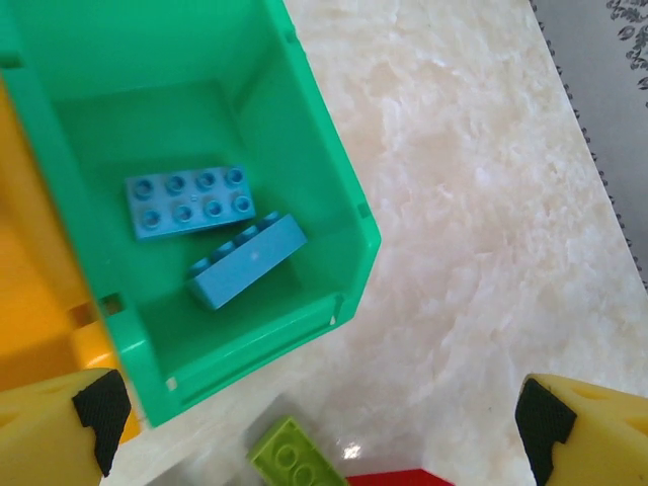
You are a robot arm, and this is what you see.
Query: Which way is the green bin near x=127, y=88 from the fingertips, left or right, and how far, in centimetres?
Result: Left: 10.9 centimetres
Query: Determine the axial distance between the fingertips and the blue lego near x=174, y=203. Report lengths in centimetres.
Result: 12.4 centimetres
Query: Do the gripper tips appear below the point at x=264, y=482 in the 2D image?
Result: No
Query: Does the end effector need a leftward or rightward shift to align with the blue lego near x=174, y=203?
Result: Left
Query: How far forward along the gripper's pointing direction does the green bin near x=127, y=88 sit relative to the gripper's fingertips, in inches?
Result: 6.6 inches
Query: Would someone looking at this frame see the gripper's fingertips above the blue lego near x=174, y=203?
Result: No
